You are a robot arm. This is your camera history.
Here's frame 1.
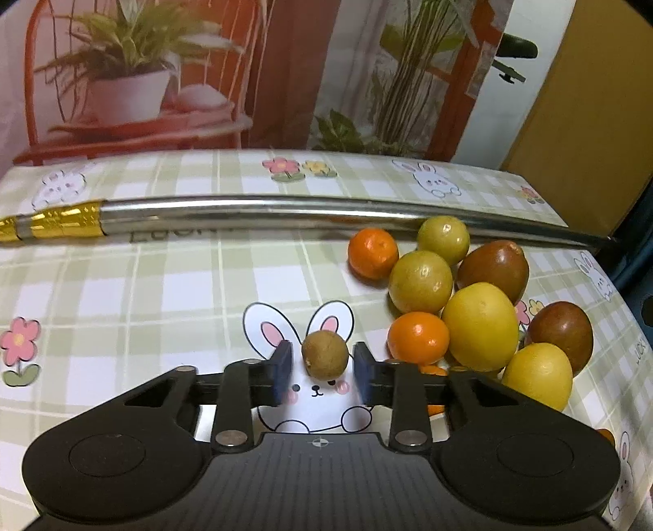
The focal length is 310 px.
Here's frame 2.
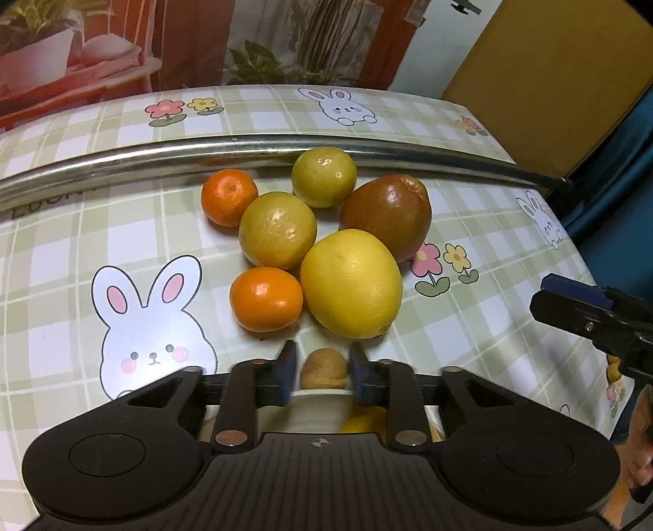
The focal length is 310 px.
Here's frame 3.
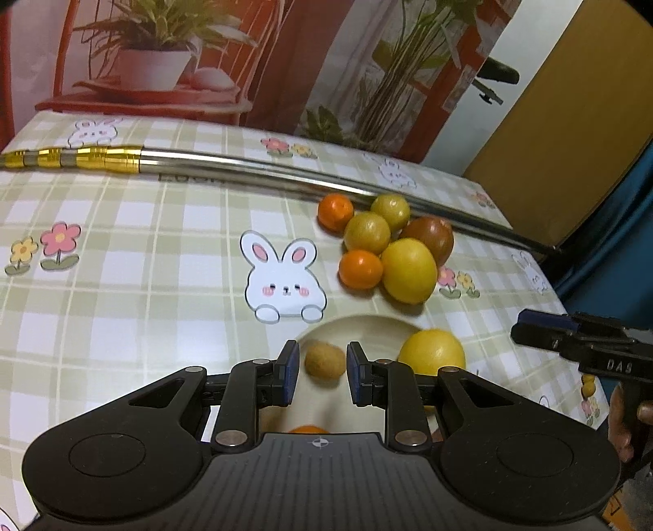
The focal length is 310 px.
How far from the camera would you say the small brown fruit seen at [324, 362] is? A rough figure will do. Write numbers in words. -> Twenty centimetres
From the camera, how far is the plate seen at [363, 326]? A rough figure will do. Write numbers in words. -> Twenty-three centimetres
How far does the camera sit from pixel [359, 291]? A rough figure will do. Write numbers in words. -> Twenty-eight centimetres
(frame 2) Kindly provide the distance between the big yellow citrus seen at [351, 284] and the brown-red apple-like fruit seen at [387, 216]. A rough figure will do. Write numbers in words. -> Five centimetres
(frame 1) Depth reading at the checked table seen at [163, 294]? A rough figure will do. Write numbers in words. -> Eighteen centimetres
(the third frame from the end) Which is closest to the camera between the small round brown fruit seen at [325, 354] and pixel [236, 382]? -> Pixel [236, 382]
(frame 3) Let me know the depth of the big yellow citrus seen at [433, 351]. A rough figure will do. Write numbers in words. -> Twenty centimetres
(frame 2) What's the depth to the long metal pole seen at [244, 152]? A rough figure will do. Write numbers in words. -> Twenty centimetres
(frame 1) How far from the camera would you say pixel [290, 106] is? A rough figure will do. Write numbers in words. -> Forty-seven centimetres
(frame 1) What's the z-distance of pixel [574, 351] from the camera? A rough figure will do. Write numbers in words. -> Sixteen centimetres
